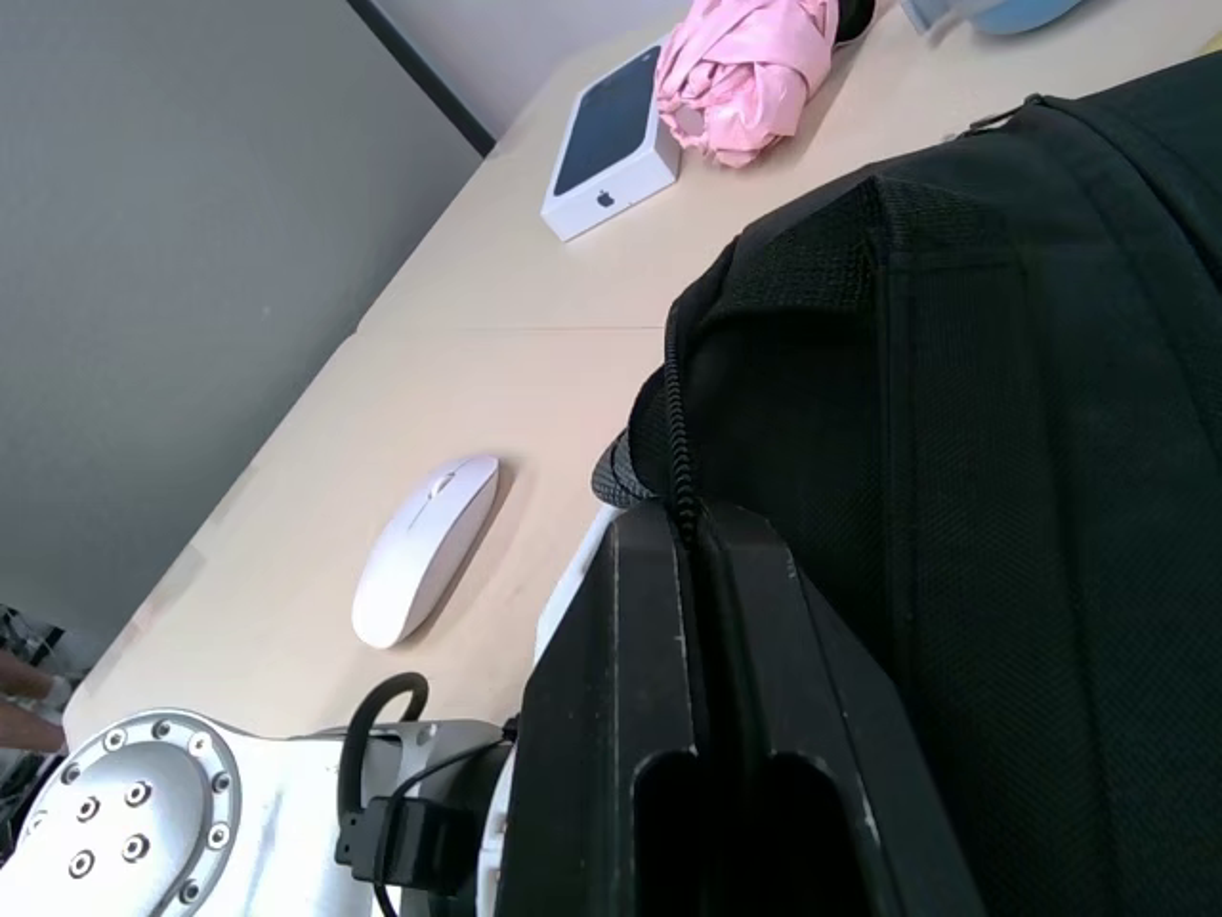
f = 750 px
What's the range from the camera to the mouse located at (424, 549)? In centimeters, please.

The mouse located at (424, 549) sits about 36.5 centimeters away.

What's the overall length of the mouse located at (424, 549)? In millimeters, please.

close to 109 millimeters

